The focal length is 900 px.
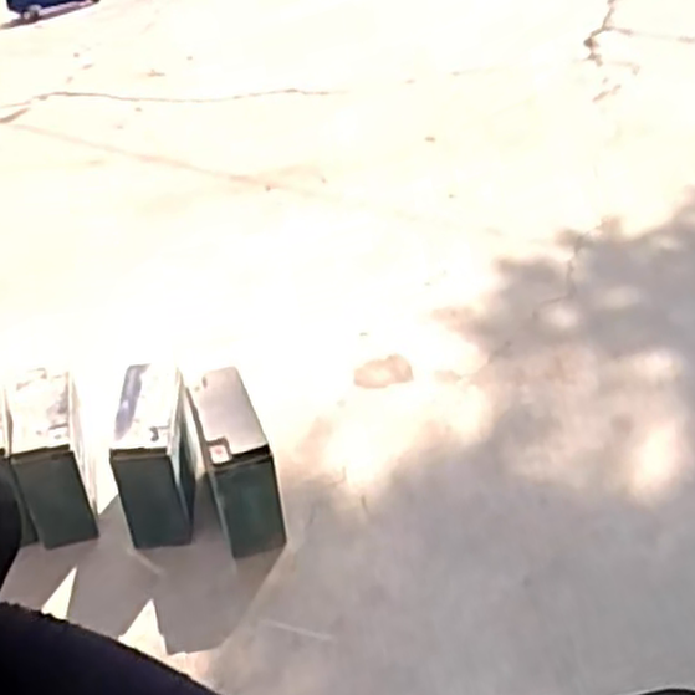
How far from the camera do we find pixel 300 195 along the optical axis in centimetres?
195.6

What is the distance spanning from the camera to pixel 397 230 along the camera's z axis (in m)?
1.766

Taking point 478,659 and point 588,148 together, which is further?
point 588,148

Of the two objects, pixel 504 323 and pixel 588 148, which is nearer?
pixel 504 323

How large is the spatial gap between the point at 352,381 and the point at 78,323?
1.988 ft

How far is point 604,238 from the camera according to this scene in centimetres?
172.7

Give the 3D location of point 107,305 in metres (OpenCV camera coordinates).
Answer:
(-0.469, -0.082, 1.715)

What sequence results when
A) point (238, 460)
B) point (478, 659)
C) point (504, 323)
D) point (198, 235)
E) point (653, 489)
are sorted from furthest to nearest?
point (198, 235)
point (504, 323)
point (653, 489)
point (238, 460)
point (478, 659)

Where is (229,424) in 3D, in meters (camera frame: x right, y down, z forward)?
(-0.147, 0.095, 1.109)

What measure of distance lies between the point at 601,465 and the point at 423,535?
0.261 m

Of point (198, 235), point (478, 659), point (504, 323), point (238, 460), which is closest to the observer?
point (478, 659)

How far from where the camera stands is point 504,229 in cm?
172.4

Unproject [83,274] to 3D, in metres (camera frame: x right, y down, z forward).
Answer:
(-0.536, -0.148, 1.775)

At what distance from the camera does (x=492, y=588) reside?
3.648ft

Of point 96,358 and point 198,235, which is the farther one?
point 198,235

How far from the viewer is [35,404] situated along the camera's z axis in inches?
44.19

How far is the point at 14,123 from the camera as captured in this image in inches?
90.13

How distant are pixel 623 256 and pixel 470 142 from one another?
566 mm

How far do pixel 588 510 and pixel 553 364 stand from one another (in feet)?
1.053

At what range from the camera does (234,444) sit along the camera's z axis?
105.9 centimetres

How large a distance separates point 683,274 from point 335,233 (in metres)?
0.627

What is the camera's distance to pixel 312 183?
196.6cm

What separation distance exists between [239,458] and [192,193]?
109.0cm
